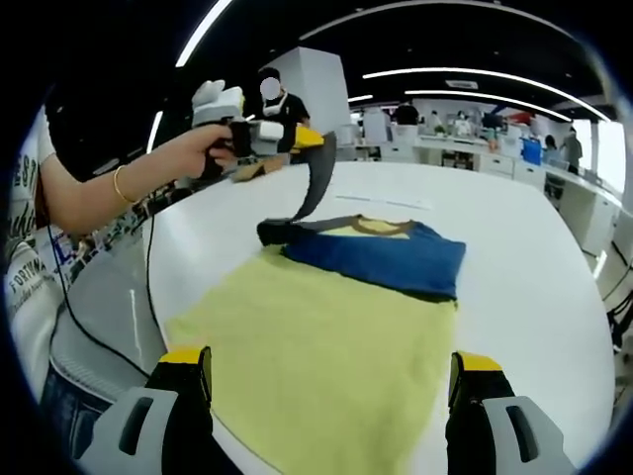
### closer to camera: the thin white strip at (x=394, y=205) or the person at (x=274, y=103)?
thin white strip

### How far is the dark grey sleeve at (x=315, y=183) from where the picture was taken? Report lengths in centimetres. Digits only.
29.6

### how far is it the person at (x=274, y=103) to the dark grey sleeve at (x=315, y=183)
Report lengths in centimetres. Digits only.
157.3

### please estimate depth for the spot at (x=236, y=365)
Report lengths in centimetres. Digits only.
19.0

